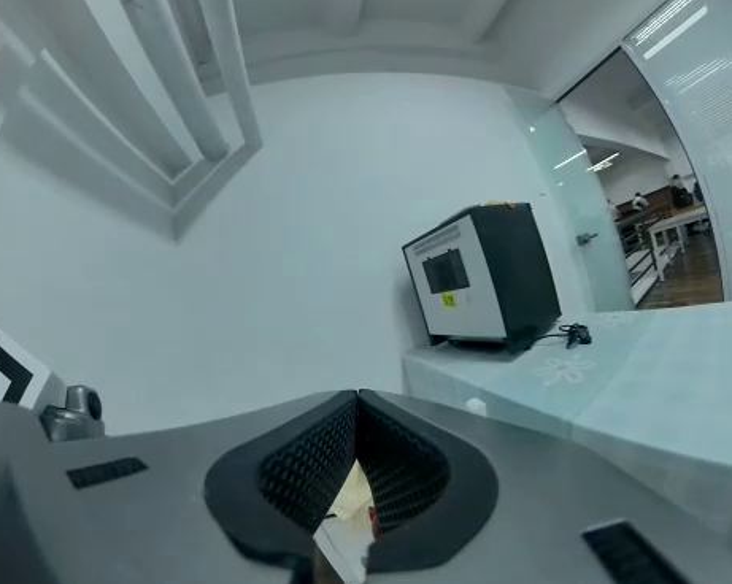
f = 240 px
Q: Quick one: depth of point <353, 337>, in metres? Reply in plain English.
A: In this image, the depth of point <353, 337> is roughly 1.11 metres.
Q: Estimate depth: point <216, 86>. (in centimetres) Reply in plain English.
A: In camera coordinates, point <216, 86> has a depth of 112 centimetres.
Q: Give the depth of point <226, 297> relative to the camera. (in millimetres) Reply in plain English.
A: The camera is separated from point <226, 297> by 1013 millimetres.
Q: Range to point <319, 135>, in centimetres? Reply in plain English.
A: In camera coordinates, point <319, 135> has a depth of 115 centimetres.
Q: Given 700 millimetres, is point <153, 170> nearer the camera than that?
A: no
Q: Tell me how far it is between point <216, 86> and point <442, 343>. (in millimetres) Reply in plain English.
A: The distance separating point <216, 86> and point <442, 343> is roughly 2136 millimetres.
